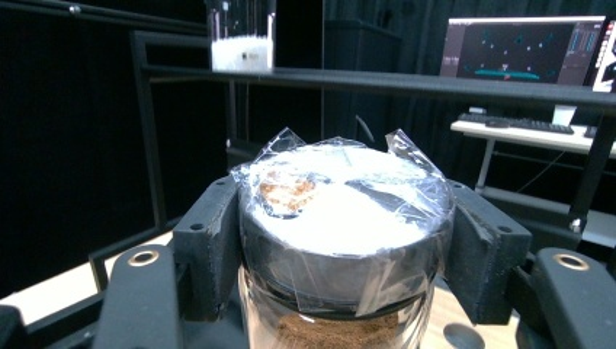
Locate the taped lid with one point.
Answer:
(342, 211)

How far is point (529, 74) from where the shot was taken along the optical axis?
5.264ft

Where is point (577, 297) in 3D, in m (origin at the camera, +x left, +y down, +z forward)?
(-0.047, 0.021, 0.054)

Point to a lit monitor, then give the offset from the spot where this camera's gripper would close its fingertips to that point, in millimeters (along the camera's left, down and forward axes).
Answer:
(519,47), offset (-1072, -658, 1492)

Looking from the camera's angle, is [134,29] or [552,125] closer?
[134,29]

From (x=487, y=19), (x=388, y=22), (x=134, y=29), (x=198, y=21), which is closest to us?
(x=134, y=29)

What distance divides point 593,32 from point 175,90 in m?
1.89

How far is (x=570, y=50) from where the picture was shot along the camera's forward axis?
150.4 cm

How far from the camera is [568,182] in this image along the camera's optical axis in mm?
1486

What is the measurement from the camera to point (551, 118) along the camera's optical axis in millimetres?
1631

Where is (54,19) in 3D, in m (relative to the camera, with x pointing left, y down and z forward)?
(0.746, -0.455, 0.923)

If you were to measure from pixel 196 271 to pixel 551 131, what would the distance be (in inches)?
68.39

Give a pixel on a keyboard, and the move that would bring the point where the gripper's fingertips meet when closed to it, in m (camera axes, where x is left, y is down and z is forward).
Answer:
(516, 125), offset (-0.967, -0.235, 1.359)

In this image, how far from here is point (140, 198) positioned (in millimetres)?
1289

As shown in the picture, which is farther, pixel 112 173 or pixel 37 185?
pixel 112 173

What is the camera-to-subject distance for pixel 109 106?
1.11 metres

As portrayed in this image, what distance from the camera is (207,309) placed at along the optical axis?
0.240 ft

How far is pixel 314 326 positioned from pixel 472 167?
2.14 meters

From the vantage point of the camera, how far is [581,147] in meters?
1.20

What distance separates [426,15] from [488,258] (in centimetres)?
230.4
